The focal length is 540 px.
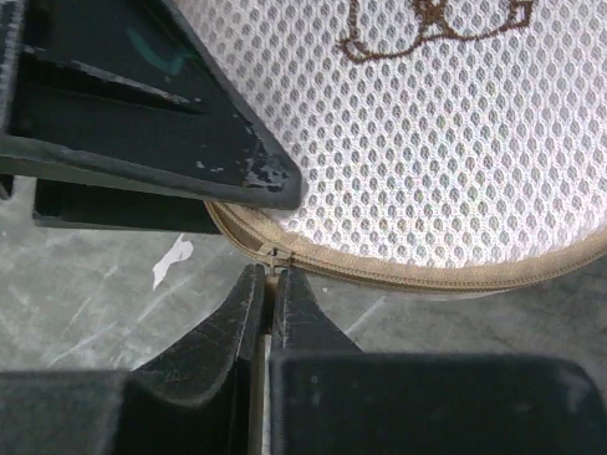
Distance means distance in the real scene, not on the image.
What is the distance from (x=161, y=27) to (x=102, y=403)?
5.09 inches

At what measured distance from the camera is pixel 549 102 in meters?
0.152

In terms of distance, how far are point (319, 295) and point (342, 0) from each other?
0.526 feet

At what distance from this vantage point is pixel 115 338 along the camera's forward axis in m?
0.310

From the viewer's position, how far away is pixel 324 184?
153 mm

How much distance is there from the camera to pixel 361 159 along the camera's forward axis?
152 millimetres

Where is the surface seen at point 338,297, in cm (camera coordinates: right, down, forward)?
(1.8, 3.6, 27.7)

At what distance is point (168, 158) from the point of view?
0.139 m

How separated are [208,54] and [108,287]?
21.3cm

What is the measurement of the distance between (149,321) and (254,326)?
224mm

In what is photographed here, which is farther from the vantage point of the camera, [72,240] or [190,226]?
[72,240]

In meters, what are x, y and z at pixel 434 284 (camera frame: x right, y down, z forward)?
(0.035, 0.015, 0.147)

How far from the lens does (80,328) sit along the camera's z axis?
1.047 ft

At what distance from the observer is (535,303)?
0.248 meters

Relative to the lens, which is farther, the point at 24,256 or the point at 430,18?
the point at 24,256

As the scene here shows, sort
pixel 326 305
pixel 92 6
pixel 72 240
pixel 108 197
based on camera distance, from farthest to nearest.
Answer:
pixel 72 240
pixel 326 305
pixel 108 197
pixel 92 6

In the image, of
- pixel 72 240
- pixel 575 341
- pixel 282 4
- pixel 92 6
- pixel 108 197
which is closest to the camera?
pixel 92 6

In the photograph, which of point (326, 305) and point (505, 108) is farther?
point (326, 305)

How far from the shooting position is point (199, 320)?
11.68 inches

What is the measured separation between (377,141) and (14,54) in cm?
9.3

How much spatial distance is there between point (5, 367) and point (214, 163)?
0.264 m

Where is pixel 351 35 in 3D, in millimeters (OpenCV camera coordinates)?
(14, -56, 155)

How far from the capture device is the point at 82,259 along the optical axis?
33.0 cm
